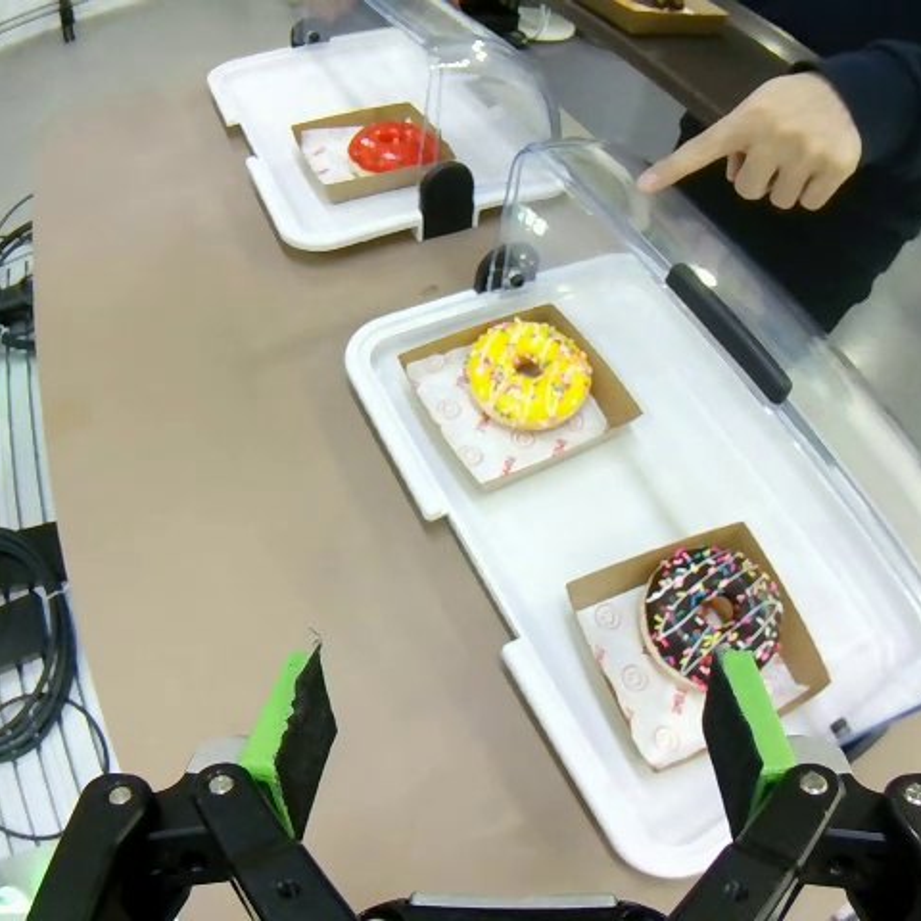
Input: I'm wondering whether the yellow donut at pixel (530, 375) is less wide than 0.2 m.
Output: yes
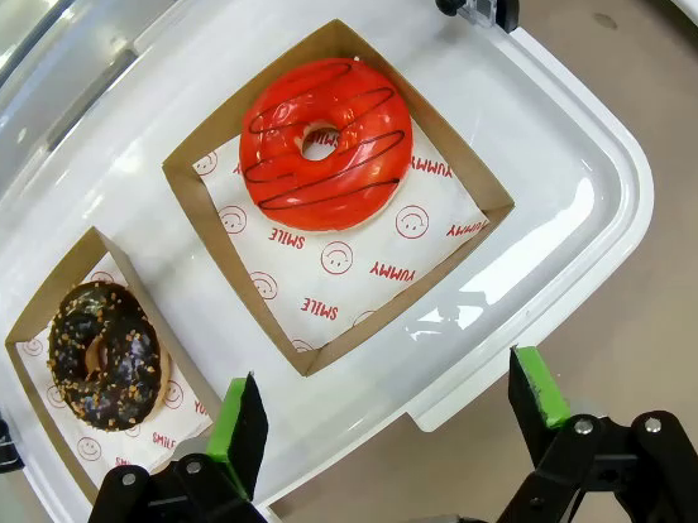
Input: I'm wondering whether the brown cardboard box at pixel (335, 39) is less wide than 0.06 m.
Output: no
